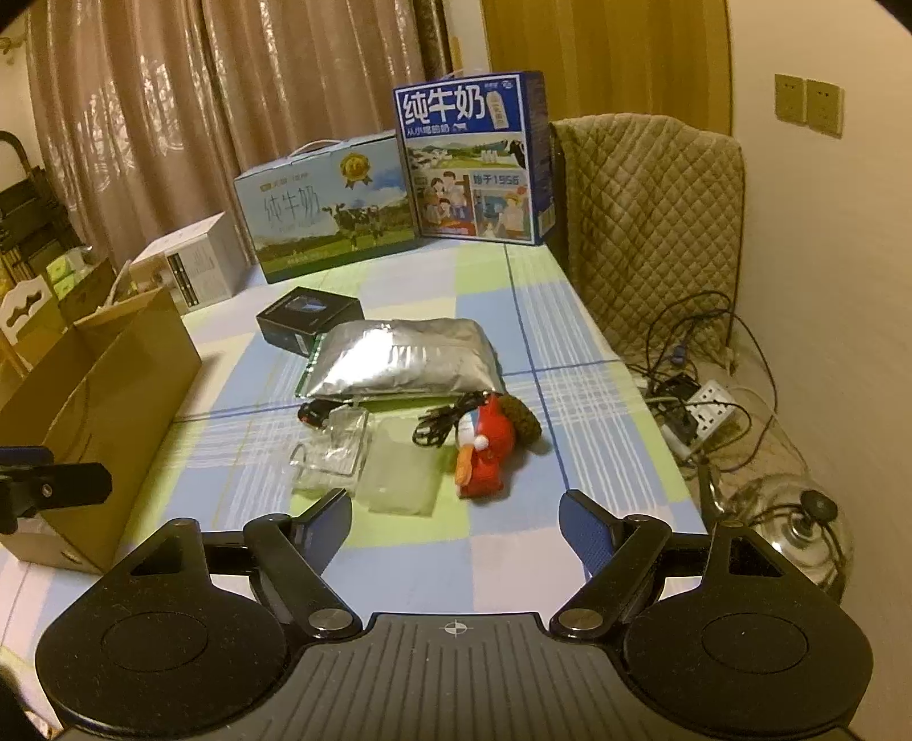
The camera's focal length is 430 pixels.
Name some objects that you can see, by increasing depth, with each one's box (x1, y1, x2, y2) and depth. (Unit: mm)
red plush toy: [455, 394, 516, 498]; 307 mm
clear plastic package: [356, 418, 443, 516]; 345 mm
clear plastic package: [288, 406, 369, 499]; 368 mm
silver foil pouch: [296, 318, 504, 400]; 398 mm
small black box: [256, 287, 364, 357]; 481 mm
blue milk carton box: [394, 71, 555, 245]; 576 mm
cardboard box: [235, 131, 418, 283]; 625 mm
cardboard box: [129, 213, 247, 314]; 630 mm
white power strip: [687, 380, 736, 441]; 659 mm
beige quilted chair: [552, 113, 744, 362]; 685 mm

